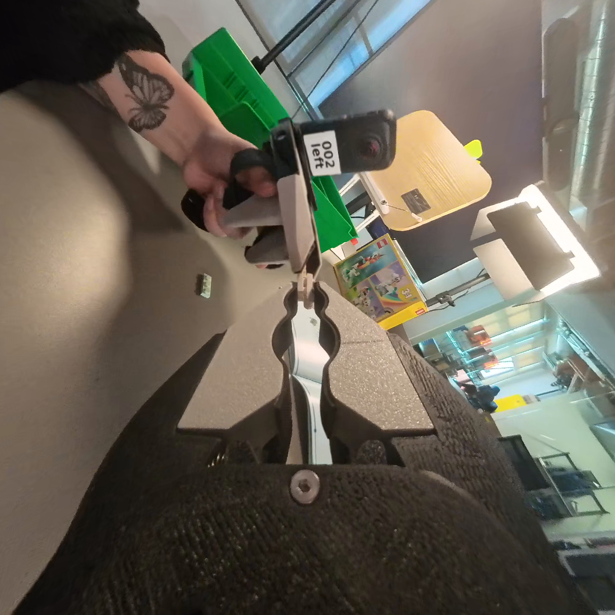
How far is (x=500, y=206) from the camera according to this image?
539mm

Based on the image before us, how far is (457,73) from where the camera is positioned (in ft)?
4.122

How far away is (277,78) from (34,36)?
9.226ft

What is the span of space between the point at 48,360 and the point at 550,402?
7.013m

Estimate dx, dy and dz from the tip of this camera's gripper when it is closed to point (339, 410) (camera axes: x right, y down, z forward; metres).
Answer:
(0.009, 0.041, -0.084)

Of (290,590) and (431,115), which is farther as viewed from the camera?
(431,115)

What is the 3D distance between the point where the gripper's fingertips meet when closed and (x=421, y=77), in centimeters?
165.6

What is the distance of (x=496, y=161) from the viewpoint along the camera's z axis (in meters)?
1.600

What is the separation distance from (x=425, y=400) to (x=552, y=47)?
1939 millimetres

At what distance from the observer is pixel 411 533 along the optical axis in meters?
0.044

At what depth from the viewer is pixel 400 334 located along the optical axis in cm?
71.7

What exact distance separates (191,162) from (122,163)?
60 millimetres

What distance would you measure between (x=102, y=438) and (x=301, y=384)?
172 millimetres

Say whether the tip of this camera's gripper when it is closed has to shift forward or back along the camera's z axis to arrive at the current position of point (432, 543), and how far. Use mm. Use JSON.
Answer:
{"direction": "back", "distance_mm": 110}

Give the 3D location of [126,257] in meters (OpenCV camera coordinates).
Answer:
(-0.131, -0.037, 0.187)

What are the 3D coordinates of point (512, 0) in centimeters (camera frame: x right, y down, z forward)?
(86.4, -129.5, 108.9)

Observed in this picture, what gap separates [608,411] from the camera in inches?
171.31

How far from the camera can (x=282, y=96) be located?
2.382 metres

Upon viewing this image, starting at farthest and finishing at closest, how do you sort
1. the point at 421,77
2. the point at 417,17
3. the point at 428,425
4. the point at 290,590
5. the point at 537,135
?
the point at 537,135 → the point at 421,77 → the point at 417,17 → the point at 428,425 → the point at 290,590

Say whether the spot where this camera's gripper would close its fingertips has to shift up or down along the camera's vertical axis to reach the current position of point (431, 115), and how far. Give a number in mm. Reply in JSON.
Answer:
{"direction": "up", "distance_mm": 488}

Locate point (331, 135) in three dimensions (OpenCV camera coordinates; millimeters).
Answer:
(21, -152, 229)

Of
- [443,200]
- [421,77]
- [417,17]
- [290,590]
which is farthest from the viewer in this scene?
[421,77]

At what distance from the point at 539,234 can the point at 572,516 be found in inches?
278.34

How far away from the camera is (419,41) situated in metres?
1.154

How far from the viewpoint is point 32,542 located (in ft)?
0.323

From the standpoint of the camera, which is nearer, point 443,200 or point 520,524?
point 520,524

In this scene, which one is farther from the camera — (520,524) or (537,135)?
(537,135)
